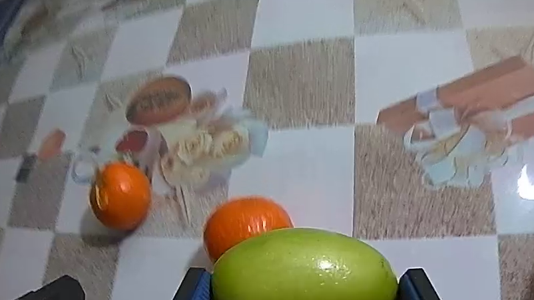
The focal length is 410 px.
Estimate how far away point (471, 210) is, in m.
0.174
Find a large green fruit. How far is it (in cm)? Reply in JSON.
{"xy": [287, 287], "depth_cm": 10.4}
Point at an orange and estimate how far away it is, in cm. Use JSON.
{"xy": [236, 221], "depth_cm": 16.7}
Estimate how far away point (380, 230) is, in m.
0.183
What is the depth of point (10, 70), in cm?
34.9
